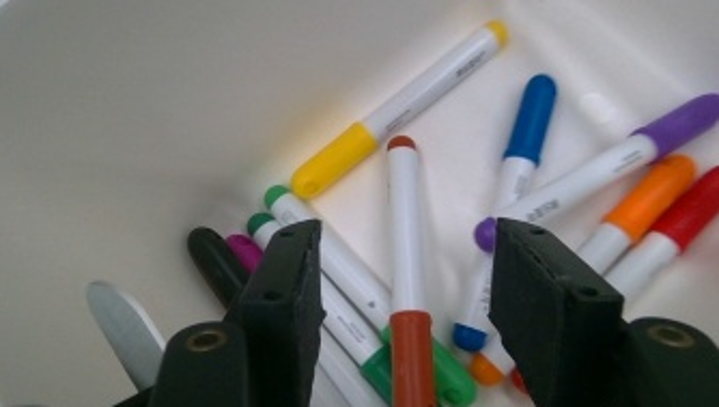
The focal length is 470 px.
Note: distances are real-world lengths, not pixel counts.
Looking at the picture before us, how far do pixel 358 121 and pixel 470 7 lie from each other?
84mm

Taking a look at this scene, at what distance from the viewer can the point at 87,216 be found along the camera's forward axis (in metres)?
0.154

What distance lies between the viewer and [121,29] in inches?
5.57

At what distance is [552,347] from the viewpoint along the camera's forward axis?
0.072m

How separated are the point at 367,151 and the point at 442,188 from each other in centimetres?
4.2

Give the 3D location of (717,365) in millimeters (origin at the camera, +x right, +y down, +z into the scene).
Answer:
(47, 21, 59)

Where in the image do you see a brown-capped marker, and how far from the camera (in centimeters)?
(407, 296), 20.9 centimeters

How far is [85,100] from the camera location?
147mm

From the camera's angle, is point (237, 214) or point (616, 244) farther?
point (237, 214)

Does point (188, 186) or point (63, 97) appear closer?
point (63, 97)

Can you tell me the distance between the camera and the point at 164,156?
18.7 cm

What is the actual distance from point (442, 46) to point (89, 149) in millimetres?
172

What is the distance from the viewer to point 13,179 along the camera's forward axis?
0.130 m

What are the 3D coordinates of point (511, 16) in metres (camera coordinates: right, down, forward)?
(0.080, -0.099, 0.249)

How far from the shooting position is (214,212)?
22.5 centimetres

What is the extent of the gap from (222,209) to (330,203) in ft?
0.173

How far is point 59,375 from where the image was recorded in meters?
0.104

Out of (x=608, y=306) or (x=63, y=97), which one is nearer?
(x=608, y=306)
